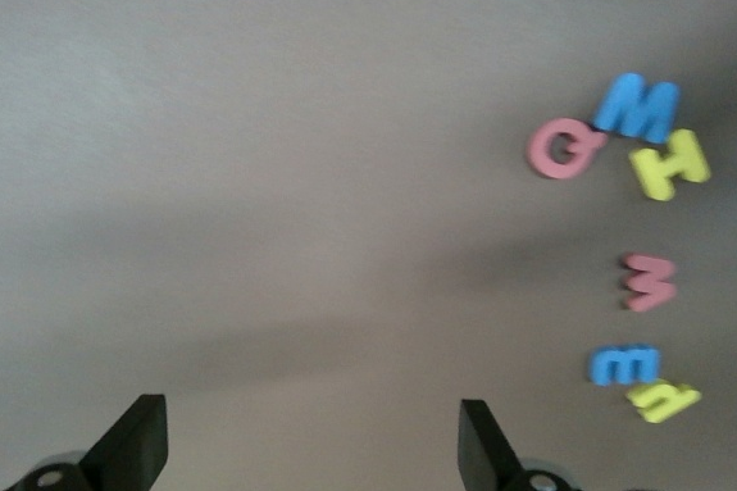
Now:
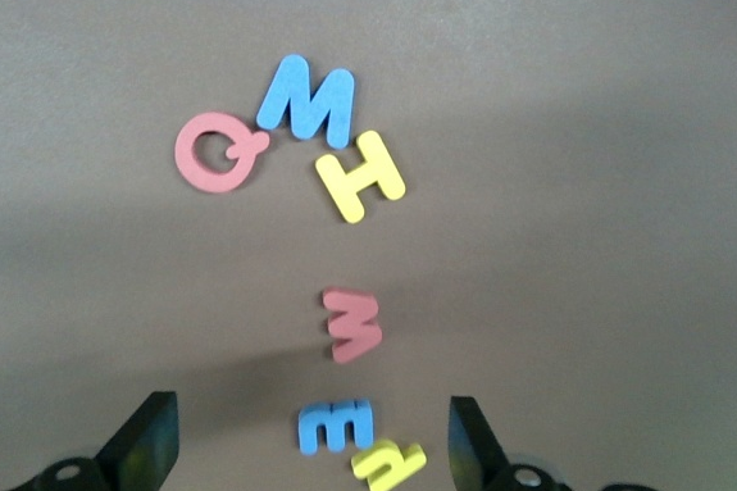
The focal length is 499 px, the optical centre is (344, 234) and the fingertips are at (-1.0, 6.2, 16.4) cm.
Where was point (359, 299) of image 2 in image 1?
[657, 261]
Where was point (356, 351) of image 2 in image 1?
[651, 303]
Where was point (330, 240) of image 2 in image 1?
[641, 214]
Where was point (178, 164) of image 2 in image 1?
[532, 157]
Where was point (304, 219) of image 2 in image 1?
[622, 198]
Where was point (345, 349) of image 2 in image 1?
[641, 301]
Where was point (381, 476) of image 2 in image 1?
[657, 406]
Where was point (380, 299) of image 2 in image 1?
[677, 261]
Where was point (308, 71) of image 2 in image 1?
[639, 85]
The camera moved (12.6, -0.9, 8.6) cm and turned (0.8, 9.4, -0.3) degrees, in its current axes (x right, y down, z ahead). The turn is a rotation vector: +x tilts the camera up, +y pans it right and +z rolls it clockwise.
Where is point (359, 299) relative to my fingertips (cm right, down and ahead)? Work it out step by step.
Same point in image 1: (657, 261)
Lens distortion: small
Without the rotation = (657, 261) rotated by (-0.8, -9.4, 0.3) degrees = (553, 267)
Shift in x = 553 − 359 = 194 px
Pixels from centre = 553 − 344 = 209 px
Depth = (focal length × move right − pixels from centre × move ahead) ÷ shift = (499 × 12.6 − 209 × 8.6) ÷ 194 = (6287.4 − 1797.4) ÷ 194 = 4490 ÷ 194 = 23.1 cm
Right of the camera = (x − centre x) × depth ÷ focal length = (359 − 344) × 23.1 ÷ 499 = 0.7 cm
Down from the camera = (y − centre y) × depth ÷ focal length = (299 − 234) × 23.1 ÷ 499 = 3.0 cm
Offset = (right, down, depth) − fingertips = (0.7, 3.0, 23.1) − (-1.0, 6.2, 16.4) = (1.7, -3.2, 6.7) cm
If I closed now, would that point be between the fingertips? no
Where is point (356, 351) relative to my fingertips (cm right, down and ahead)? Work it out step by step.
Same point in image 1: (651, 303)
Lens distortion: small
Without the rotation = (651, 303) rotated by (-0.8, -9.4, 0.3) degrees = (548, 306)
Shift in x = 548 − 356 = 192 px
Pixels from centre = 548 − 344 = 204 px
Depth = (focal length × move right − pixels from centre × move ahead) ÷ shift = (499 × 12.6 − 204 × 8.6) ÷ 192 = (6287.4 − 1754.4) ÷ 192 = 4533 ÷ 192 = 23.6 cm
Right of the camera = (x − centre x) × depth ÷ focal length = (356 − 344) × 23.6 ÷ 499 = 0.6 cm
Down from the camera = (y − centre y) × depth ÷ focal length = (351 − 234) × 23.6 ÷ 499 = 5.5 cm
Offset = (right, down, depth) − fingertips = (0.6, 5.5, 23.6) − (-1.0, 6.2, 16.4) = (1.6, -0.7, 7.2) cm
If I closed now, would that point be between the fingertips? no
